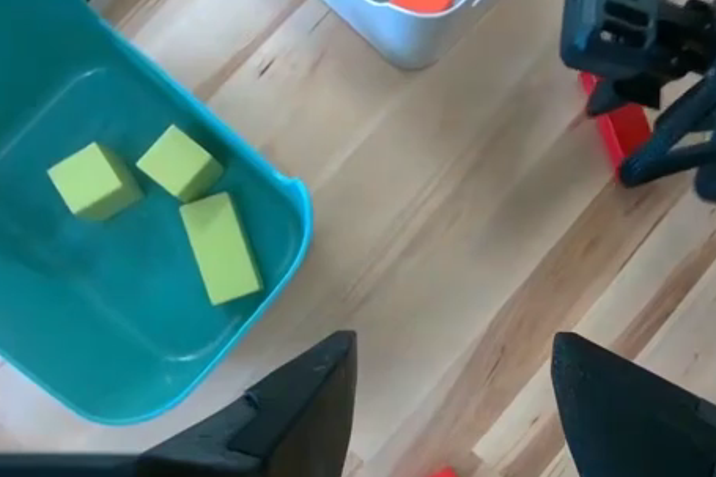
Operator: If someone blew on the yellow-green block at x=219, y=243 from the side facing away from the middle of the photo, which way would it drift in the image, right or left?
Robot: right
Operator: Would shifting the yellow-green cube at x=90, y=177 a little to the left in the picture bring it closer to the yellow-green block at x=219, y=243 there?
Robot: no
